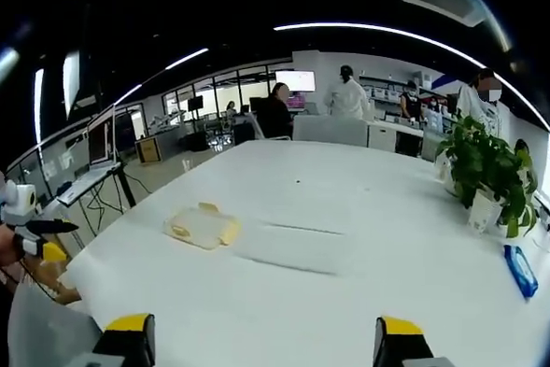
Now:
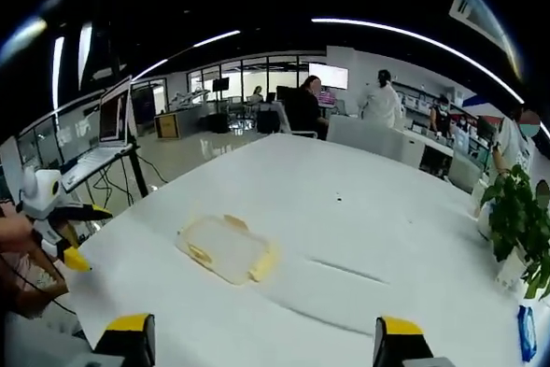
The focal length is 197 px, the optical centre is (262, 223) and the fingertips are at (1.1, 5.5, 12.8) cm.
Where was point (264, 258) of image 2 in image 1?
[232, 228]
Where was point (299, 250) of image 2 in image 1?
[261, 220]
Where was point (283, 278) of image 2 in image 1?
[247, 240]
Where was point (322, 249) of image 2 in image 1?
[282, 216]
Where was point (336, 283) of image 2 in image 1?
[294, 238]
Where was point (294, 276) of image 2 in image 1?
[257, 237]
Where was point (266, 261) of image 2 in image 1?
[233, 230]
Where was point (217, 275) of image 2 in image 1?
[194, 246]
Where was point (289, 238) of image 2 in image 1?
[253, 213]
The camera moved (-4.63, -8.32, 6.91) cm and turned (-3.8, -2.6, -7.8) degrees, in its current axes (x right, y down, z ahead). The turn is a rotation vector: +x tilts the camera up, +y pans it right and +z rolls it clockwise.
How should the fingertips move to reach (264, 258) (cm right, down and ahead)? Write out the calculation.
Match in image 1: (232, 228)
Lens distortion: small
With the camera's turn undone = (232, 228) rotated by (3.8, 2.6, 7.8) degrees = (242, 211)
Parallax in y = 211 - 258 = -47 px
Pixels from centre = 211 - 223 = -12 px
Depth = (focal length * move down - pixels from centre * move ahead) / parallax = (197 * (-8.32) - (-12) * 6.91) / (-47) = (-1639.04 - (-82.92)) / (-47) = -1556.12 / (-47) = 33.1 cm
Right of the camera = (x - centre x) * depth / focal length = (264 - 262) * 33.1 / 197 = 0.3 cm
Down from the camera = (y - centre y) * depth / focal length = (258 - 223) * 33.1 / 197 = 5.9 cm
Offset = (right, down, depth) - fingertips = (0.3, 5.9, 33.1) - (1.1, 5.5, 12.8) = (-0.8, 0.4, 20.3) cm
Between the fingers? no
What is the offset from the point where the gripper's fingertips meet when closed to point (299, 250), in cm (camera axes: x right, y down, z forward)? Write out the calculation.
Match in image 1: (261, 220)
Lens distortion: small
With the camera's turn undone = (261, 220) rotated by (3.8, 2.6, 7.8) degrees = (271, 207)
Parallax in y = 207 - 250 = -43 px
Pixels from centre = 207 - 223 = -16 px
Depth = (focal length * move down - pixels from centre * move ahead) / parallax = (197 * (-8.32) - (-16) * 6.91) / (-43) = (-1639.04 - (-110.56)) / (-43) = -1528.48 / (-43) = 35.5 cm
Right of the camera = (x - centre x) * depth / focal length = (299 - 262) * 35.5 / 197 = 6.7 cm
Down from the camera = (y - centre y) * depth / focal length = (250 - 223) * 35.5 / 197 = 4.9 cm
Offset = (right, down, depth) - fingertips = (6.7, 4.9, 35.5) - (1.1, 5.5, 12.8) = (5.6, -0.6, 22.7) cm
Between the fingers? no
